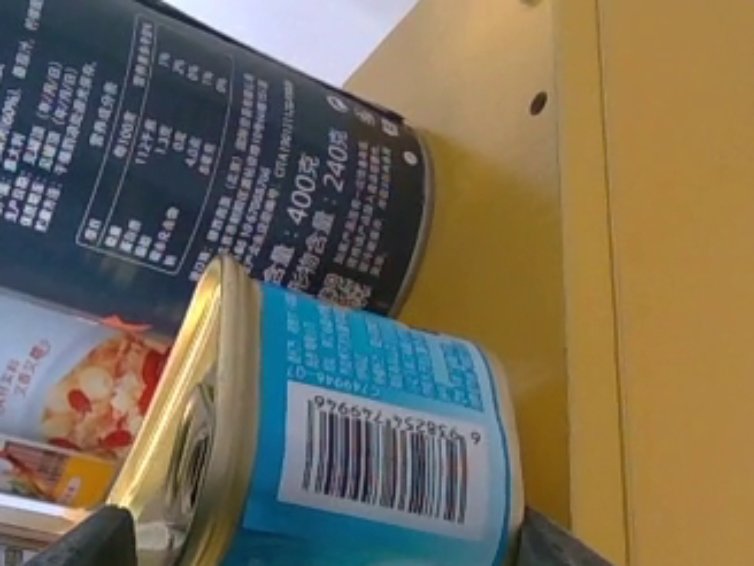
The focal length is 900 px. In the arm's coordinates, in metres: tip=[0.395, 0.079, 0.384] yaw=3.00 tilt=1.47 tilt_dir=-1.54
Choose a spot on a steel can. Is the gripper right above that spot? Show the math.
Steel can: at (320, 484)
Where the gripper would land: (320, 522)
Gap right in the picture ≈ 0.024 m
Gap up in the picture ≈ -0.004 m
Picture right, in the arm's axes = (cos(yaw), sin(yaw)) = (cos(3.00), sin(3.00)) = (-0.990, 0.141)
Picture up, in the arm's axes = (-sin(yaw), cos(yaw)) = (-0.141, -0.990)
Move = gap right × picture right + gap up × picture up = 0.024 × (-0.990, 0.141) + (-0.004) × (-0.141, -0.990) = (-0.023, 0.007) m
Goal = tip + move = (0.395, 0.079) + (-0.023, 0.007) = (0.372, 0.086) m
Distance to move = √((-0.023)² + 0.007²) = 0.024 m
Lined up (within 0.02 m)? 0.024 ≥ 0.02, so no
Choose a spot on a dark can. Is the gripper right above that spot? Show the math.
Dark can: at (102, 143)
Where the gripper would land: (320, 522)
Gap right in the picture ≈ -0.010 m
Gap up in the picture ≈ 0.073 m
Picture right, in the arm's axes = (cos(yaw), sin(yaw)) = (cos(3.00), sin(3.00)) = (-0.990, 0.141)
Picture up, in the arm's axes = (-sin(yaw), cos(yaw)) = (-0.141, -0.990)
Move = gap right × picture right + gap up × picture up = -0.010 × (-0.990, 0.141) + 0.073 × (-0.141, -0.990) = (0.000, -0.074) m
Goal = tip + move = (0.395, 0.079) + (0.000, -0.074) = (0.395, 0.005) m
Distance to move = √(0.000² + (-0.074)²) = 0.074 m
Lined up (within 0.02 m)? 0.074 ≥ 0.02, so no
